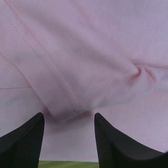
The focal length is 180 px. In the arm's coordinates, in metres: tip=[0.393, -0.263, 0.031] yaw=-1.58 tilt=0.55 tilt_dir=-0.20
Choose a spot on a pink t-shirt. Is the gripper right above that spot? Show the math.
Pink t-shirt: at (121, 31)
Where the gripper would land: (66, 111)
Offset right in the picture ~ 0.043 m
Offset up in the picture ~ 0.065 m
Picture right, in the arm's axes = (cos(yaw), sin(yaw)) = (cos(-1.58), sin(-1.58)) = (-0.009, -1.000)
Picture up, in the arm's axes = (-sin(yaw), cos(yaw)) = (1.000, -0.009)
Move = offset right * picture right + offset up * picture up = 0.043 * (-0.009, -1.000) + 0.065 * (1.000, -0.009) = (0.065, -0.044) m
Goal = tip + move = (0.393, -0.263) + (0.065, -0.044) = (0.458, -0.307) m
Distance to move = sqrt(0.065**2 + (-0.044)**2) = 0.078 m
Lined up (within 0.02 m)? 0.078 >= 0.02, so no
